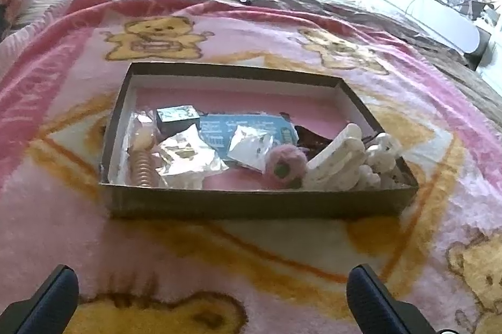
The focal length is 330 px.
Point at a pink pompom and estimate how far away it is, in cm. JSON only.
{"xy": [286, 163], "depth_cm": 30.0}
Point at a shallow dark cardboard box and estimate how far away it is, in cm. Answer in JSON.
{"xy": [125, 201], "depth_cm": 25.8}
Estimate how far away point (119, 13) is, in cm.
62.2
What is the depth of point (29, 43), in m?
0.490
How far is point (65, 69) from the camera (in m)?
0.454
